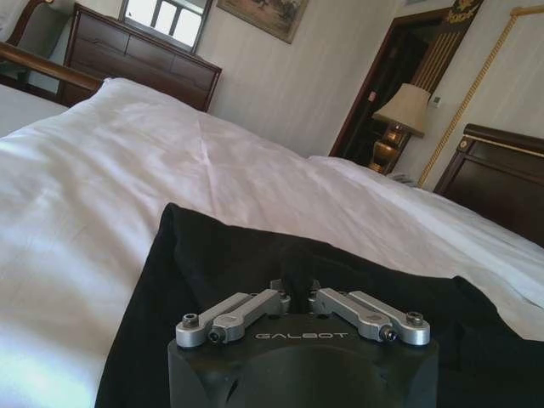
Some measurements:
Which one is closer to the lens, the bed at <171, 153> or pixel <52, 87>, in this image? bed at <171, 153>
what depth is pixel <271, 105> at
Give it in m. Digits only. 3.61
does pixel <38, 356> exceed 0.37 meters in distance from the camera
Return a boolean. false
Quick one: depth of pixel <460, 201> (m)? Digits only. 2.21
